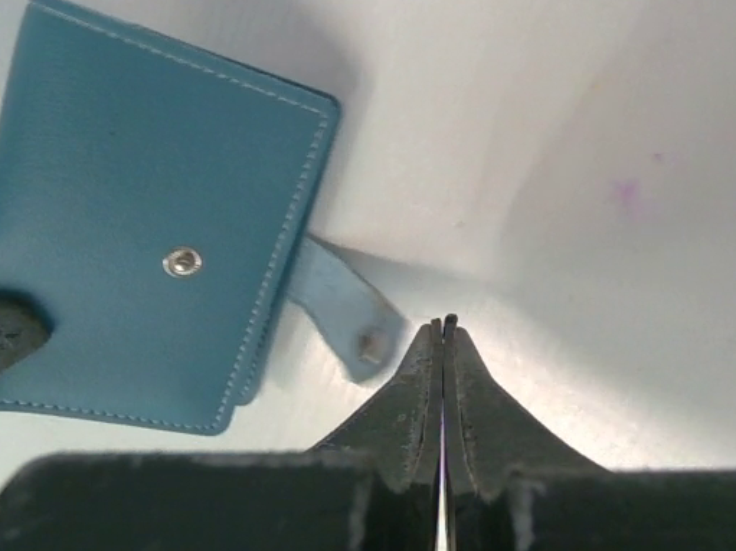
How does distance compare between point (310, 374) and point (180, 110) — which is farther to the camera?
point (310, 374)

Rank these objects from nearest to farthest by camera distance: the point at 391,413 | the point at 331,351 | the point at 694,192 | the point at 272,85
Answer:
the point at 391,413 → the point at 694,192 → the point at 272,85 → the point at 331,351

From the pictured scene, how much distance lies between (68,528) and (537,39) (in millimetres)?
149

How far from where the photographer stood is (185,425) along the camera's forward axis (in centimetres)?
19.1

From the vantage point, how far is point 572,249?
0.156 m

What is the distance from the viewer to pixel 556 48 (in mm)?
149

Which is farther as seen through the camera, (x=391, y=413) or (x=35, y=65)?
(x=35, y=65)

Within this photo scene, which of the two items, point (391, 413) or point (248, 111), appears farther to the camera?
point (248, 111)

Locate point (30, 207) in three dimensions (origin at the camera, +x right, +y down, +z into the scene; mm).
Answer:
(-81, -16, 161)

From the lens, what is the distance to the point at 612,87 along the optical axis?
144mm

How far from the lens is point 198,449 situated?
228 millimetres

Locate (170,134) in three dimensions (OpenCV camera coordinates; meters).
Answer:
(-0.048, -0.035, 0.161)

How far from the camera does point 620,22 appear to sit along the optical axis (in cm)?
14.1

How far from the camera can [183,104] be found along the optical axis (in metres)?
0.159

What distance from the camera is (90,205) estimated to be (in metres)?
0.164

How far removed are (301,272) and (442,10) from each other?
0.276ft

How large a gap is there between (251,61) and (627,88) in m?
0.108

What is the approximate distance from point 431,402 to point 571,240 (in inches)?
3.11

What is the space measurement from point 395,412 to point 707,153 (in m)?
0.102

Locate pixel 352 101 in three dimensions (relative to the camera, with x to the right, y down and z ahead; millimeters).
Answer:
(-4, -49, 177)

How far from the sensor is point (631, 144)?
0.145 m

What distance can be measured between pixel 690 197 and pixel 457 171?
60 millimetres

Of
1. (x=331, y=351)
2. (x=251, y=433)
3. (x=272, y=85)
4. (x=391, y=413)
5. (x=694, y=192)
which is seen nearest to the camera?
(x=391, y=413)
